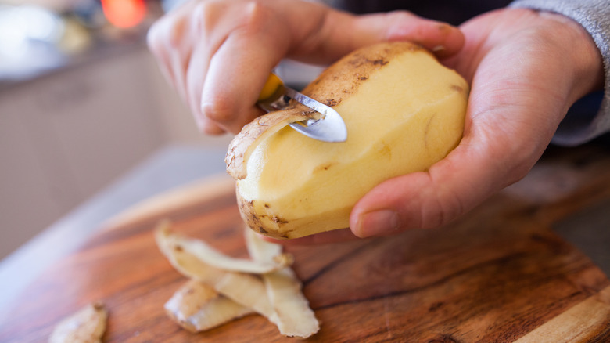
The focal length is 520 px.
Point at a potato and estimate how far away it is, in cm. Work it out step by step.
Pixel: (374, 150)
Edges: (240, 209), (456, 73)
Apparent span = √((456 − 240)² + (209 − 73)²) = 255 px
Physical span ≈ 9.8 cm
Depth = focal length × physical span / apparent span = 520 × 9.8 / 255 = 20.0 cm
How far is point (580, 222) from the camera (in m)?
0.284
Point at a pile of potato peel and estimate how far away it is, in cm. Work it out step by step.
Pixel: (235, 284)
Edges: (161, 251), (313, 311)
Apparent span = √((313 − 161)² + (311 − 251)²) = 163 px
Physical span ≈ 7.7 cm
Depth = focal length × physical span / apparent span = 520 × 7.7 / 163 = 24.6 cm
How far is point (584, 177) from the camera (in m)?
0.321
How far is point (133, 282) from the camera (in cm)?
28.4
